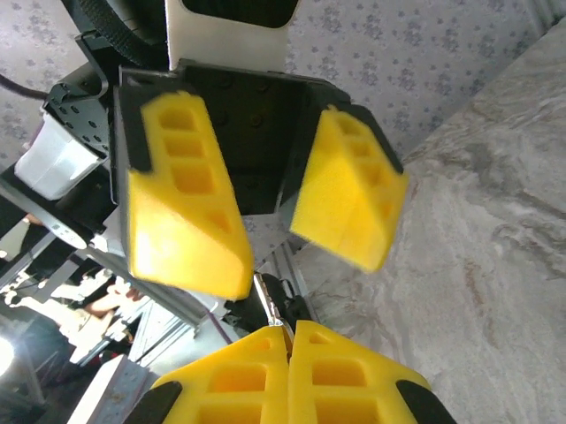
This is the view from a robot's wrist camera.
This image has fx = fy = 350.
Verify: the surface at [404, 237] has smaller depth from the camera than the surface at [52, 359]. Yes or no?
Yes
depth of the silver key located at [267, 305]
I'd estimate 46.3 centimeters.
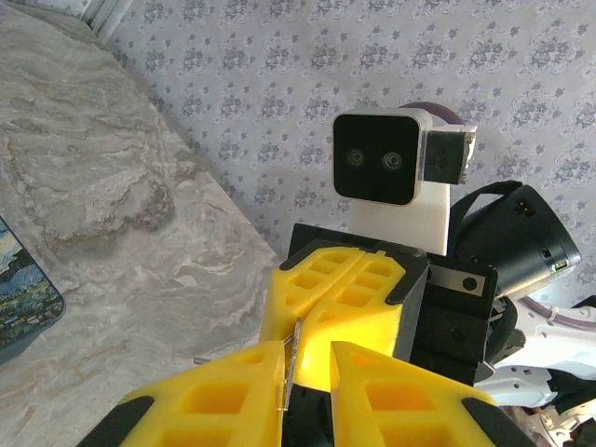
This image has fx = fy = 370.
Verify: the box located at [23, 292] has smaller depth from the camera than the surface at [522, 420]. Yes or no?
Yes
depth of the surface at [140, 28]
I'd estimate 72.1 centimeters.
